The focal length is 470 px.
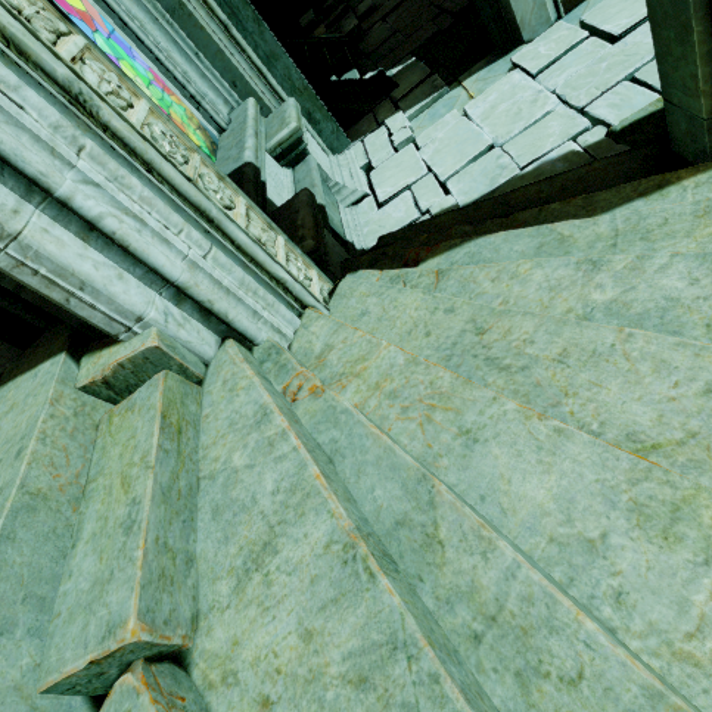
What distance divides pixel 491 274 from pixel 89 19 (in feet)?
15.7

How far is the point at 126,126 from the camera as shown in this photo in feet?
7.88

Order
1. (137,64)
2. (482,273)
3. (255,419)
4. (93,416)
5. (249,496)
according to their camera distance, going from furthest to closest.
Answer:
(137,64), (482,273), (93,416), (255,419), (249,496)

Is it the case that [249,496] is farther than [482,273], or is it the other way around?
[482,273]

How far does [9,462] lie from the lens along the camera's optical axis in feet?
7.66

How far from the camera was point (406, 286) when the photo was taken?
339cm

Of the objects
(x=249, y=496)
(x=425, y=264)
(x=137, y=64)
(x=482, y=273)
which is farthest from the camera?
(x=137, y=64)

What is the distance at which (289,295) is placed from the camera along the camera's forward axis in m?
3.30

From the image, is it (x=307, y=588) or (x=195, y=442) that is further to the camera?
(x=195, y=442)

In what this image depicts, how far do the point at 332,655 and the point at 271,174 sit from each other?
506cm

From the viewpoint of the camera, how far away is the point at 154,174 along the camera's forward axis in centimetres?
257

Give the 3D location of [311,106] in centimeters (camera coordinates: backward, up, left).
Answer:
(-675, 362, 64)

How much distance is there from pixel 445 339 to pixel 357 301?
2.97 feet

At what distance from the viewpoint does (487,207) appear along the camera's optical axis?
4.30 m

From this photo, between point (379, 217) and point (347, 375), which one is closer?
point (347, 375)

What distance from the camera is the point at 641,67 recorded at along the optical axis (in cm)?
440

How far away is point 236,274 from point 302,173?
3.28 meters

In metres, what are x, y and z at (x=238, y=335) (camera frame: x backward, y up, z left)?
(-2.98, 0.14, 0.74)

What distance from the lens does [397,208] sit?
18.3 feet

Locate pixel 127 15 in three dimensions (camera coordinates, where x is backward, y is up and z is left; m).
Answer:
(-4.76, 3.48, 2.33)

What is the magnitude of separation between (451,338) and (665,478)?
1.33 metres

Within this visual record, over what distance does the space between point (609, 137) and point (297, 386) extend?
3732mm

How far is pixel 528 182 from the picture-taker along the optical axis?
14.6 feet
